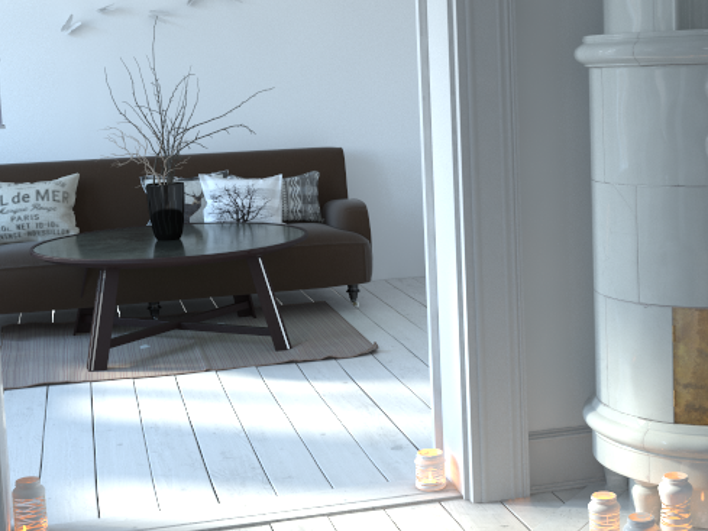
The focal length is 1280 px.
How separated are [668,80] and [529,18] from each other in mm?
582

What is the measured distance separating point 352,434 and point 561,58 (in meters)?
1.60

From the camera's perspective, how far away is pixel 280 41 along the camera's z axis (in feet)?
24.6

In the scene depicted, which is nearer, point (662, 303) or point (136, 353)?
point (662, 303)

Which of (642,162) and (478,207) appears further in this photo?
(478,207)

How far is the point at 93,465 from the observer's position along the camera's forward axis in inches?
172

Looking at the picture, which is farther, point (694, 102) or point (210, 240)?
point (210, 240)

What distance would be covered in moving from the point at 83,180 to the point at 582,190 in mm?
3980

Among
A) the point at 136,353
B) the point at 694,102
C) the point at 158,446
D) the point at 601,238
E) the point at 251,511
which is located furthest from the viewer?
the point at 136,353

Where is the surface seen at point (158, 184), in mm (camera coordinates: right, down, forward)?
(-930, -390, 6204)

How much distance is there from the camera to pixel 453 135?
12.0ft

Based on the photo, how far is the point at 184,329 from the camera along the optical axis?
6.25 meters

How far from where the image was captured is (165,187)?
611cm

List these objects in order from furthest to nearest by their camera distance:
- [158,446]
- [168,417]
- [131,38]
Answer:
1. [131,38]
2. [168,417]
3. [158,446]

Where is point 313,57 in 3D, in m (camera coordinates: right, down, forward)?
(-0.24, -1.23, 7.53)

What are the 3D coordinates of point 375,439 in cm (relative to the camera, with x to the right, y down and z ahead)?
(8, 60, 449)

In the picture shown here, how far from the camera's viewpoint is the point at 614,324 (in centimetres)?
348

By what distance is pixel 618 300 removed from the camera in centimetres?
344

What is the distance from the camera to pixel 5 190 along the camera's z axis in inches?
272

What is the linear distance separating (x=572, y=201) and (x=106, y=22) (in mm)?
4216

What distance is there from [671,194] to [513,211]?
1.78 ft

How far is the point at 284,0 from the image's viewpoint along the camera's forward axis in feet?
24.5

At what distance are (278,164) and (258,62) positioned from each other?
63cm
